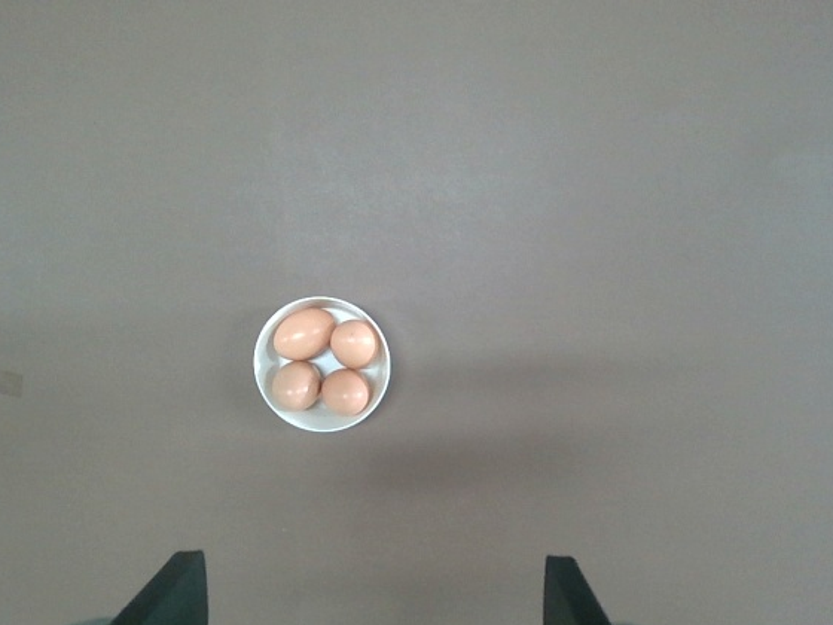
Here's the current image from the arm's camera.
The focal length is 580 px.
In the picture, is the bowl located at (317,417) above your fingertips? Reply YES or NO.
YES

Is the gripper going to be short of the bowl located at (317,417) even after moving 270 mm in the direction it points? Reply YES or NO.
YES

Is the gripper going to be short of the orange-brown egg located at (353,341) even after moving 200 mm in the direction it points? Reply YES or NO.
YES

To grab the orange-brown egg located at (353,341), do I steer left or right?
left

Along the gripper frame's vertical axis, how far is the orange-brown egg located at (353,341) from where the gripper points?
36 mm up

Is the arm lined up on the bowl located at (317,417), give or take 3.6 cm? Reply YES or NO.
NO

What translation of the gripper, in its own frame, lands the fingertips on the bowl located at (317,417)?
76 mm left / 32 mm down / 349 mm forward

